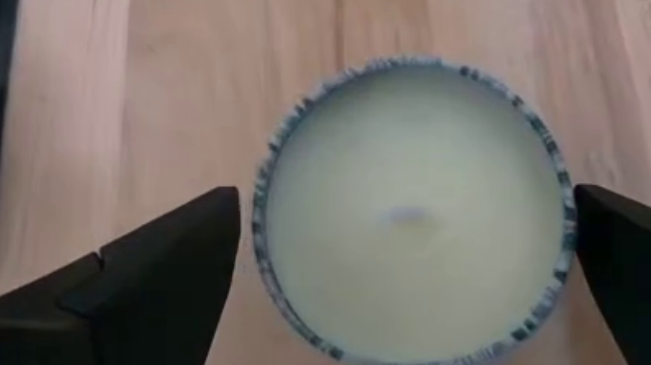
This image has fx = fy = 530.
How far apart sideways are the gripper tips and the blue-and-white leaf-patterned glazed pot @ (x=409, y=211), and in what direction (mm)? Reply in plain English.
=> The lateral move that lines the hand up with the blue-and-white leaf-patterned glazed pot @ (x=409, y=211) is 1 mm right.
